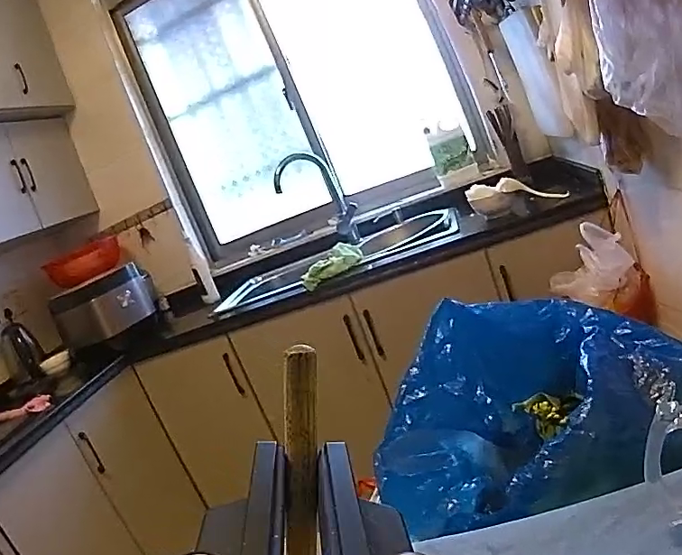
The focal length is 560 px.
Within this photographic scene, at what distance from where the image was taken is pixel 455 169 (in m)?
1.861

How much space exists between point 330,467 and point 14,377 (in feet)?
6.452

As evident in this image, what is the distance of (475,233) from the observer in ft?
4.390

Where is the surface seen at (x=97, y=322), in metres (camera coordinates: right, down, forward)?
(-0.722, 0.129, 1.535)

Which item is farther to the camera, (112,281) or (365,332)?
(112,281)

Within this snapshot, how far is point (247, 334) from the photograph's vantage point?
1512mm

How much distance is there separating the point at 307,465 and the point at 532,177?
1.665 metres

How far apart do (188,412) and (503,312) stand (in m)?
1.188

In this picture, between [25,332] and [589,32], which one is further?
[25,332]

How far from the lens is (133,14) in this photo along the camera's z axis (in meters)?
2.010

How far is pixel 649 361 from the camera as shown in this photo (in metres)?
0.608

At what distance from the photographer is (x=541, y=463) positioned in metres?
0.523

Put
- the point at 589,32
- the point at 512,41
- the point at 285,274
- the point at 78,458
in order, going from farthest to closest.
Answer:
the point at 285,274 > the point at 512,41 > the point at 78,458 > the point at 589,32

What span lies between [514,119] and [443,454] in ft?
4.226

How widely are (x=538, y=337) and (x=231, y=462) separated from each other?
122.0cm

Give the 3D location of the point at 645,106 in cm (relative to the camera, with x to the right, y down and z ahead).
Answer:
(31.9, -18.0, 49.6)

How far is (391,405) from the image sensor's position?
1497 mm

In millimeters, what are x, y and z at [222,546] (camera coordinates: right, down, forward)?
(-19, 44, 83)

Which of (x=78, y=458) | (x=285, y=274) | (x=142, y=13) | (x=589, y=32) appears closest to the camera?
(x=589, y=32)

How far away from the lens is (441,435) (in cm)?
71.1

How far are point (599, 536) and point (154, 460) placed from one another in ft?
4.755

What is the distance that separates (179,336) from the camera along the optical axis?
155.6cm

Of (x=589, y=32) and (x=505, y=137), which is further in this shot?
(x=505, y=137)
